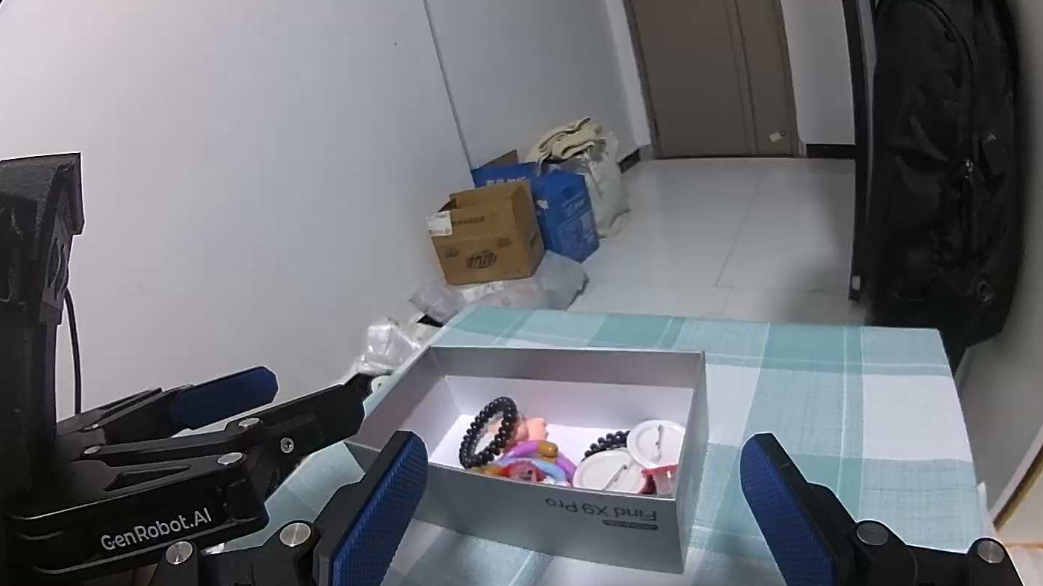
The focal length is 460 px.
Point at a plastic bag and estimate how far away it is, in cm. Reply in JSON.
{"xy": [559, 278], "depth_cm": 125.2}
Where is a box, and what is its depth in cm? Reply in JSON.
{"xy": [588, 393], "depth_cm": 27.1}
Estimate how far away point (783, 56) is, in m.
1.885
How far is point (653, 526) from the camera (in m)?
0.169
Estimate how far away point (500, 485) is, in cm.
18.5
